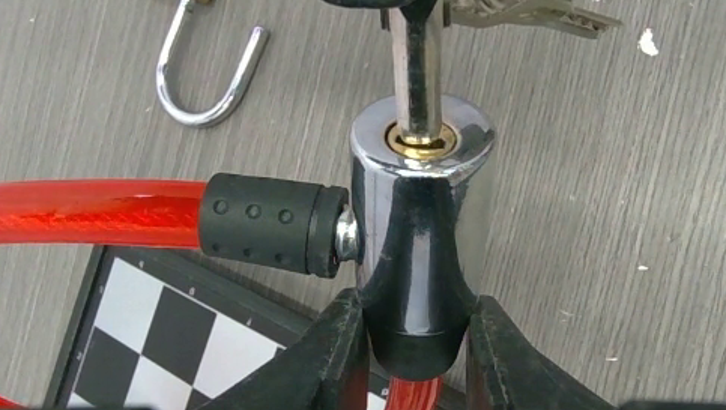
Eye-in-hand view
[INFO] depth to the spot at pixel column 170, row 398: 0.30 m
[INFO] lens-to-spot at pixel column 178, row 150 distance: 0.35 m
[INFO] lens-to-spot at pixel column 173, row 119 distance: 0.35 m
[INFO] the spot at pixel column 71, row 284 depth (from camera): 0.37 m
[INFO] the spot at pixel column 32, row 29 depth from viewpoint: 0.42 m
